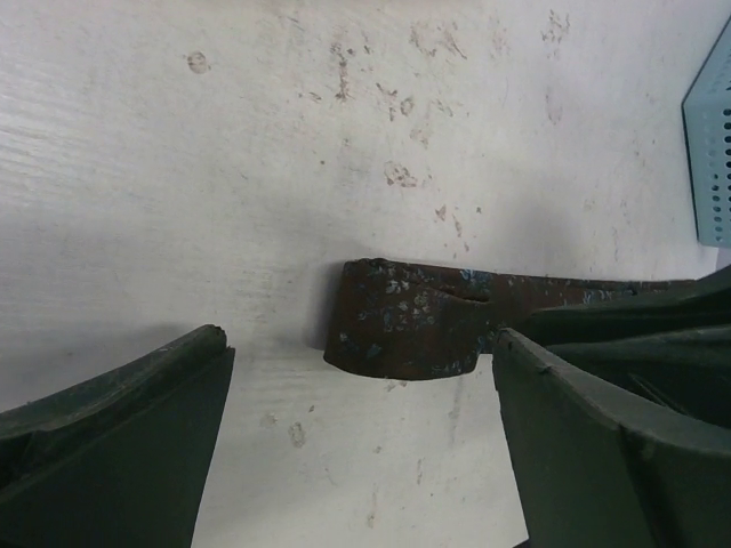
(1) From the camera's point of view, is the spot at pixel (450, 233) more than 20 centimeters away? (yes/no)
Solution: Yes
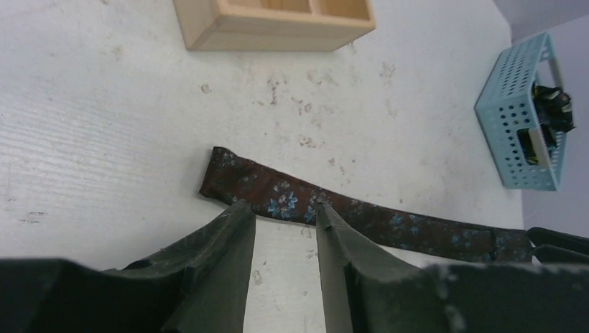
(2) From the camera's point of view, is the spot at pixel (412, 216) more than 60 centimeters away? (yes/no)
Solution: No
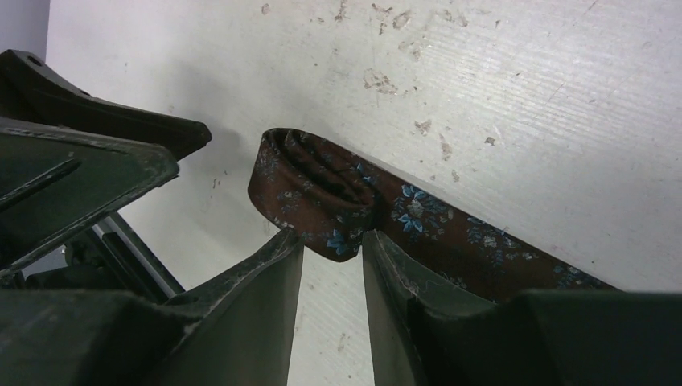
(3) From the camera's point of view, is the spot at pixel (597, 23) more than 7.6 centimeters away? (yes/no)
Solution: Yes
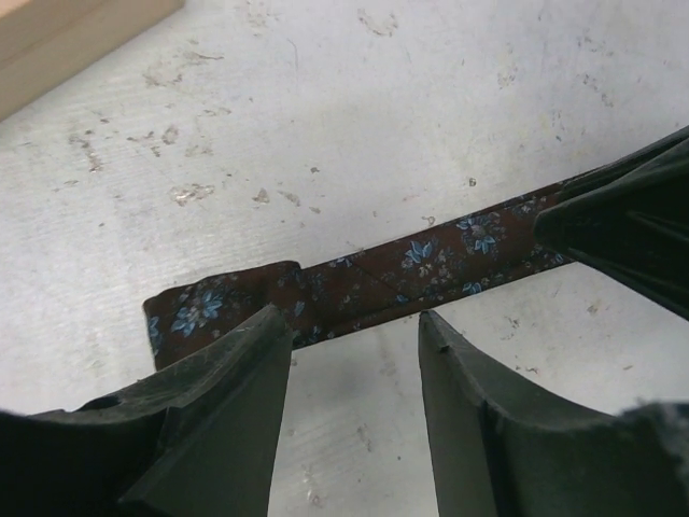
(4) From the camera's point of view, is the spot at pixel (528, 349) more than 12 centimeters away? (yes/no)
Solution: Yes
